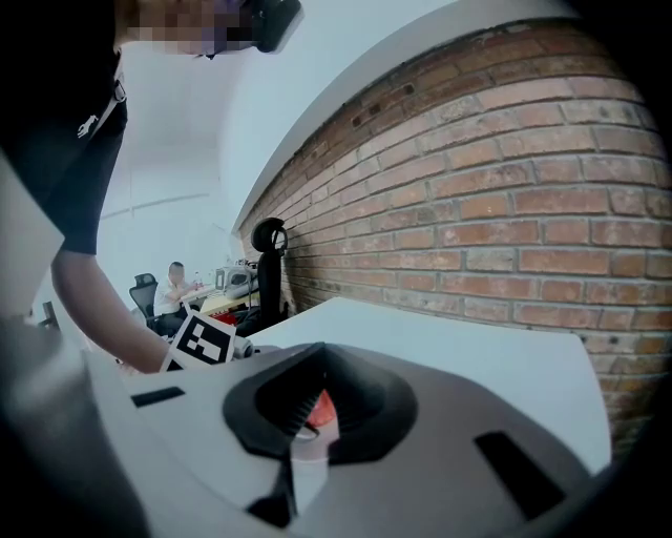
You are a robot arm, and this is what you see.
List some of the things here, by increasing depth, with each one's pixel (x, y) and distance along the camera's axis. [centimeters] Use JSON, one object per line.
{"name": "black office chair", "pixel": [269, 236], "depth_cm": 72.9}
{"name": "yellow desk", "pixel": [217, 304], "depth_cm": 98.9}

